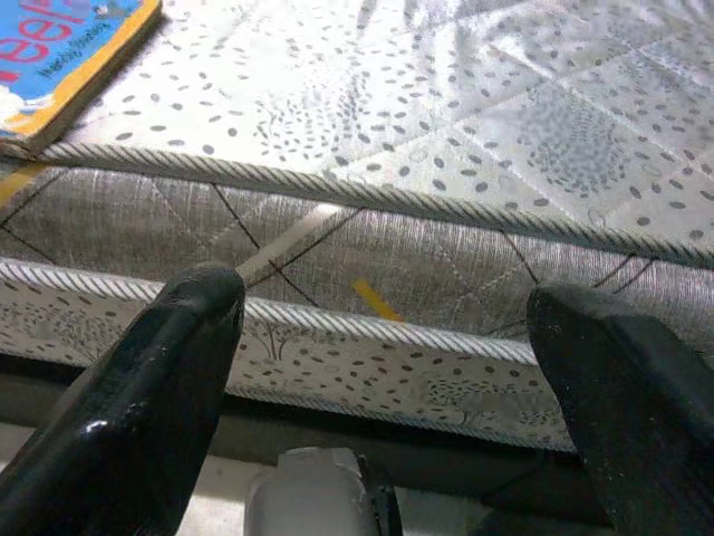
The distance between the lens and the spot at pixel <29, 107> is 22.2 cm.
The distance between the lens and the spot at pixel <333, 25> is 32.5 cm.
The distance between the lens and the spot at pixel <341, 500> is 22.1 cm.
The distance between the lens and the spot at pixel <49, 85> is 23.5 cm.
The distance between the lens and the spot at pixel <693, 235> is 22.9 cm.
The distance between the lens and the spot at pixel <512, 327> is 23.4 cm.
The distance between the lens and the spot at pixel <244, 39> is 30.2 cm.
